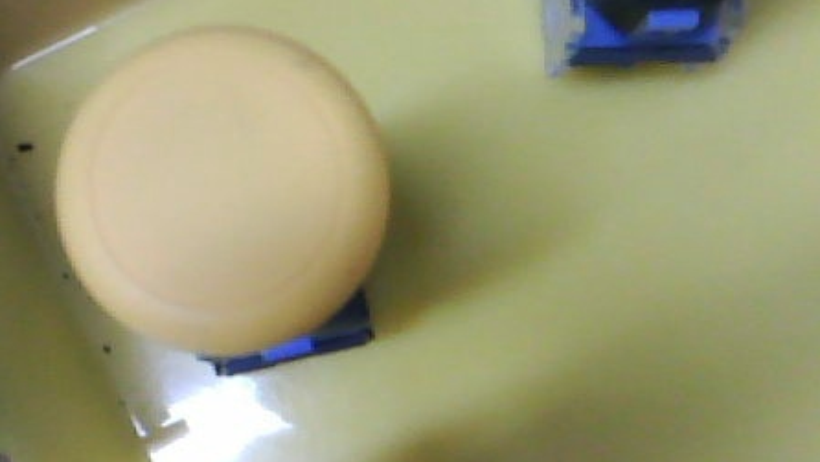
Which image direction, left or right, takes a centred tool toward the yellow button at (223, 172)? left
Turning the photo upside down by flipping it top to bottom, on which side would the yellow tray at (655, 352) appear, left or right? right
